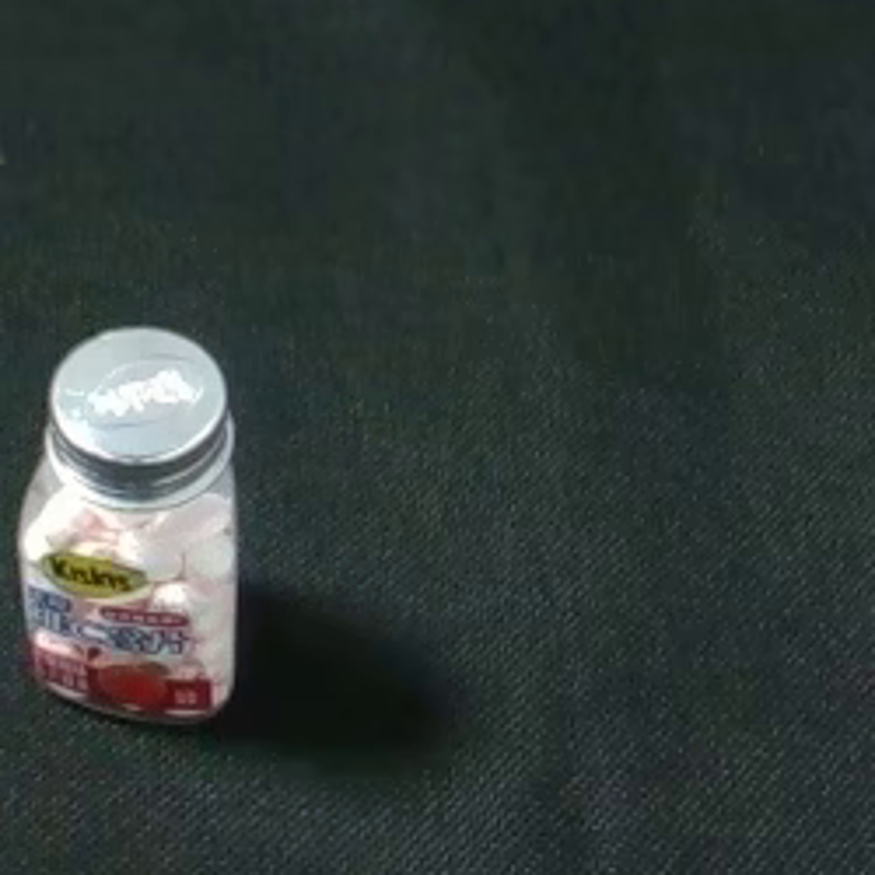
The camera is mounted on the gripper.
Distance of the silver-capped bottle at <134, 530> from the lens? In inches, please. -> 14.8 inches
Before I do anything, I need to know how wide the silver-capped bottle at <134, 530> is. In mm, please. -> 39 millimetres
